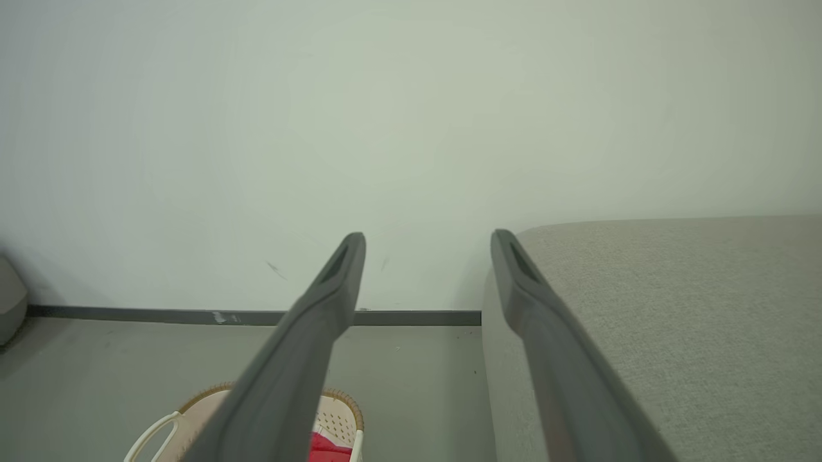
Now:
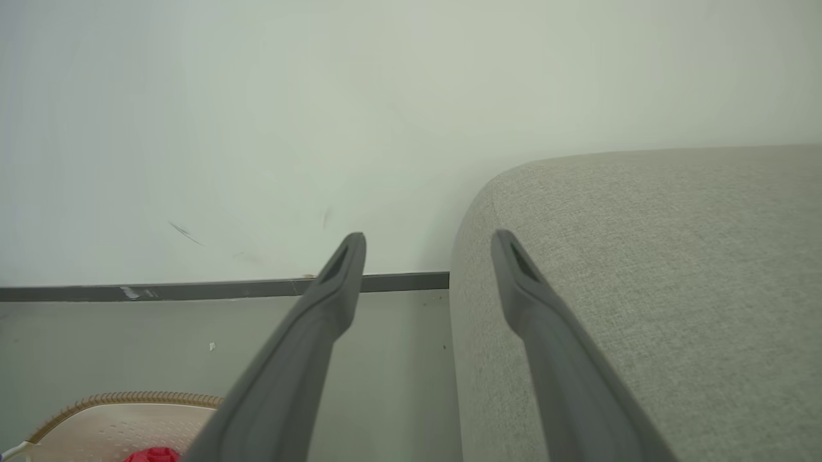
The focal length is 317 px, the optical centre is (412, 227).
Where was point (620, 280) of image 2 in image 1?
[584, 296]
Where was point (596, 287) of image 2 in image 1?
[571, 300]
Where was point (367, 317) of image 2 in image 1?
[411, 347]
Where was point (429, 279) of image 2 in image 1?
[463, 316]
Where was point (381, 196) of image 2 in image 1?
[429, 247]
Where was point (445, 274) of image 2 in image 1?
[478, 313]
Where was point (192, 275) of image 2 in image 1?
[273, 306]
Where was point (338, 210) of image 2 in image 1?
[396, 257]
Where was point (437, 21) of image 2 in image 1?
[475, 135]
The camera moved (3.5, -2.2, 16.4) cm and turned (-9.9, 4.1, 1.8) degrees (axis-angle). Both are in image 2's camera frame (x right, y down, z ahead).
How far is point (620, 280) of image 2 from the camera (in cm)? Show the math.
In image 1: (584, 296)
Lens distortion: small
Corrected for the turn = (584, 296) rotated by (9.9, -4.1, -1.8) degrees = (554, 234)
Parallax in x = 554 - 620 = -66 px
Pixels from centre = 554 - 412 = 142 px
Depth = (focal length * move right - pixels from centre * move ahead) / parallax = (317 * 3.5 - 142 * 16.4) / (-66) = (1109.5 - 2328.8) / (-66) = -1219.3 / (-66) = 18.5 cm
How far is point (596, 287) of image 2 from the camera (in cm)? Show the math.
In image 1: (571, 300)
Lens distortion: small
Corrected for the turn = (571, 300) rotated by (9.9, -4.1, -1.8) degrees = (542, 238)
Parallax in x = 542 - 596 = -54 px
Pixels from centre = 542 - 412 = 130 px
Depth = (focal length * move right - pixels from centre * move ahead) / parallax = (317 * 3.5 - 130 * 16.4) / (-54) = (1109.5 - 2132) / (-54) = -1022.5 / (-54) = 18.9 cm
